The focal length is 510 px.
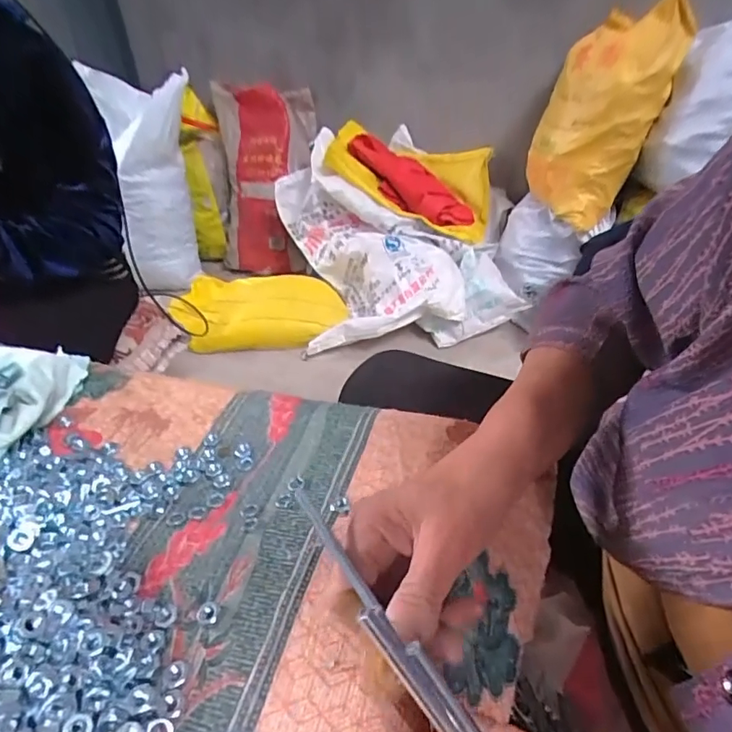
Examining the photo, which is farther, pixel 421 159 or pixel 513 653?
pixel 421 159

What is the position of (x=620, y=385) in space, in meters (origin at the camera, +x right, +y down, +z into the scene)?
(0.188, 0.015, 0.364)

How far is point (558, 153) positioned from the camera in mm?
1517

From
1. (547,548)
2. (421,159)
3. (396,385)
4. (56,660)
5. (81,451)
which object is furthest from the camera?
(421,159)

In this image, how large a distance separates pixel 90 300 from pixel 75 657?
33.49 inches

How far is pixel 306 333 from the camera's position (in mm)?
1543

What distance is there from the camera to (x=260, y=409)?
461 mm

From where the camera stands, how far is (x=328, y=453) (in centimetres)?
40.9

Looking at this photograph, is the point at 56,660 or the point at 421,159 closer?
the point at 56,660

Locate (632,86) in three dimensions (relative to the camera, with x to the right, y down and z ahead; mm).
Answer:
(772, -807, 1441)

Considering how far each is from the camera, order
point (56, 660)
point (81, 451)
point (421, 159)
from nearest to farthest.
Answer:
point (56, 660)
point (81, 451)
point (421, 159)

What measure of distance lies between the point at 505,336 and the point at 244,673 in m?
1.502

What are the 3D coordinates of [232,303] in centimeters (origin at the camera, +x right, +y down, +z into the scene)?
(-40.3, -18.9, 156.8)

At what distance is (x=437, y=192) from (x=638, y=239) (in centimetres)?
152.0

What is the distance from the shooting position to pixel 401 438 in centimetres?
41.6

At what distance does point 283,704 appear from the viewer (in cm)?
26.3

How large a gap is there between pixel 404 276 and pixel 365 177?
33.8 centimetres

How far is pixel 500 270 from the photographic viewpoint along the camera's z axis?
1639 mm

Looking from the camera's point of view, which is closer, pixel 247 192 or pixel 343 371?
pixel 343 371

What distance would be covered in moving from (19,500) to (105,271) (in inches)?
30.04

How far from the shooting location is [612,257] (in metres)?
0.355

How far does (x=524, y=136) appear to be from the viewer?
8.034 feet

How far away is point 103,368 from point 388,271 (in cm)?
113.4
